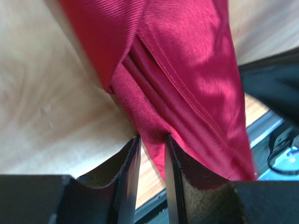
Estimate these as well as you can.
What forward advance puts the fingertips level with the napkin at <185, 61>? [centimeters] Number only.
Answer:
2.9
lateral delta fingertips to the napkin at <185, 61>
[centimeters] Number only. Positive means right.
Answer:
2.1
